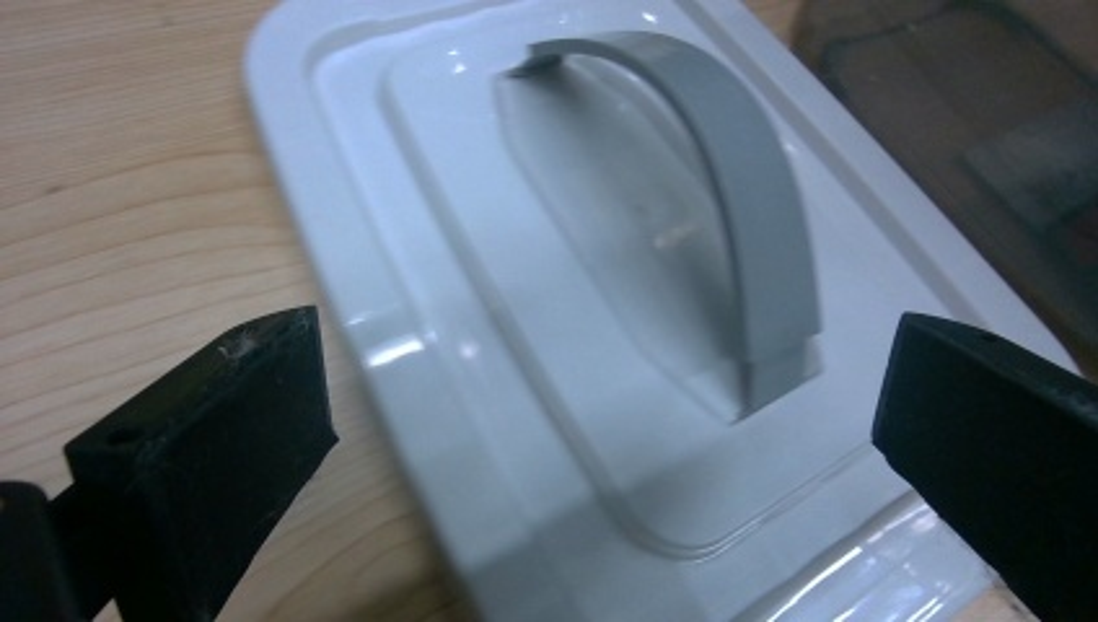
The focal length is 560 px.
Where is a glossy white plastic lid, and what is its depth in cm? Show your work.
Location: (501, 198)
Endpoints: (335, 309), (1024, 309)
Size in pixels = 1024 − 335 = 689 px
Real size ≈ 19.7 cm
Distance = focal length × real size ÷ size in pixels = 560 × 19.7 ÷ 689 = 16.0 cm
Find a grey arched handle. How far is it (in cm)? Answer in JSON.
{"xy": [775, 320], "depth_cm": 12.9}
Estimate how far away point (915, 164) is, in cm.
19.2
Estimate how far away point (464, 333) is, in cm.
15.0
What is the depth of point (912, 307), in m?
0.17
